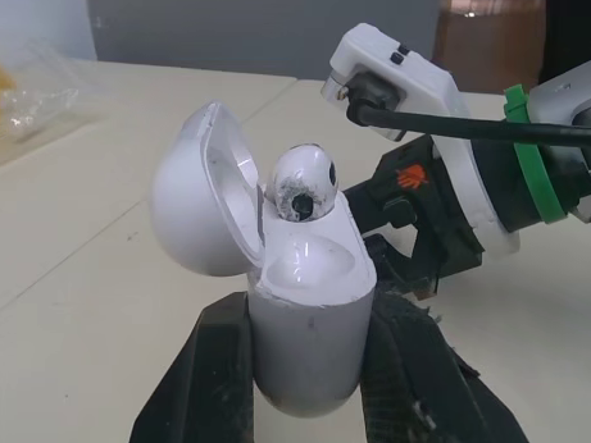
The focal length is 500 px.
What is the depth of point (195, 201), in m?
0.075
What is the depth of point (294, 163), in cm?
8.7
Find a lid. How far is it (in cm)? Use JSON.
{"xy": [207, 197], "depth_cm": 7.5}
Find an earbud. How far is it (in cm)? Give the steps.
Pixel: (301, 191)
Endpoints: (269, 183), (336, 183)
Size in pixels = 336 - 269 = 67 px
Real size ≈ 1.2 cm
Depth = focal length × real size / size in pixels = 500 × 1.2 / 67 = 9.0 cm
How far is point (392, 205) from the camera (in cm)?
20.2
